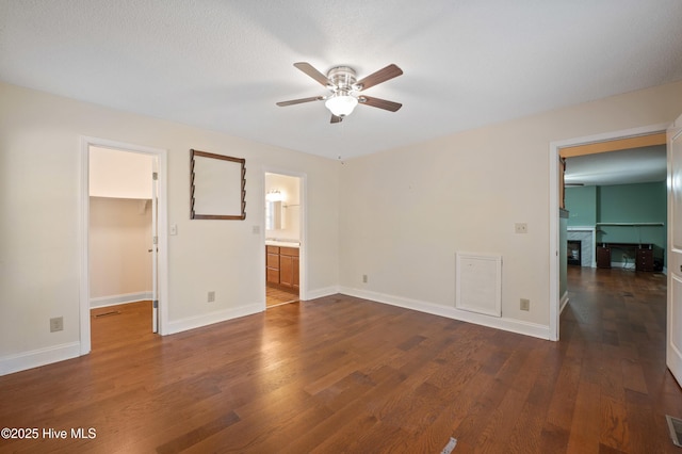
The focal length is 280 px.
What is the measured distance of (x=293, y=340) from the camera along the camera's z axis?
3.03 m

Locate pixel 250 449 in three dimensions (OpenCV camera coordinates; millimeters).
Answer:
(-489, 1206, 1542)

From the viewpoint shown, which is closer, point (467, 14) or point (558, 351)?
point (467, 14)

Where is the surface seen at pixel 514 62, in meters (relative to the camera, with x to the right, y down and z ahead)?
(1.27, -1.21, 2.08)

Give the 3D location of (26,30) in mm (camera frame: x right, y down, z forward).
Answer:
(-1917, -1197, 1729)

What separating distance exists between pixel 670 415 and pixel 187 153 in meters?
4.71

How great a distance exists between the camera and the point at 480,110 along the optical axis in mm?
2951

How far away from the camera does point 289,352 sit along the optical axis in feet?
9.00

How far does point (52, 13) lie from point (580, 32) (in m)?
3.10

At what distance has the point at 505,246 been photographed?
10.9 feet

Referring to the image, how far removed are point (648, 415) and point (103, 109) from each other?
16.5 ft

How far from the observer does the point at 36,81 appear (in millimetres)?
2328

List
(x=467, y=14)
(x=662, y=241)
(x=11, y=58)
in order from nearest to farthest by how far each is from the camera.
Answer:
(x=467, y=14), (x=11, y=58), (x=662, y=241)

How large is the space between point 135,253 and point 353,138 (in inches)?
152

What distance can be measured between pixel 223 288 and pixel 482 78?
3605 mm

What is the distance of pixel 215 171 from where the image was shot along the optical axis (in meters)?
3.61

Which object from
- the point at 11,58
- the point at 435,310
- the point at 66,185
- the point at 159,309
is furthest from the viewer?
the point at 435,310

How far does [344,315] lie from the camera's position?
3846mm

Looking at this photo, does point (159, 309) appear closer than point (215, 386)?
No

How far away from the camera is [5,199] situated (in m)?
2.36

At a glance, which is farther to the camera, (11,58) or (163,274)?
(163,274)

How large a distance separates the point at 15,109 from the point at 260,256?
2.71m

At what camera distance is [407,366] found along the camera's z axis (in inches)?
97.5
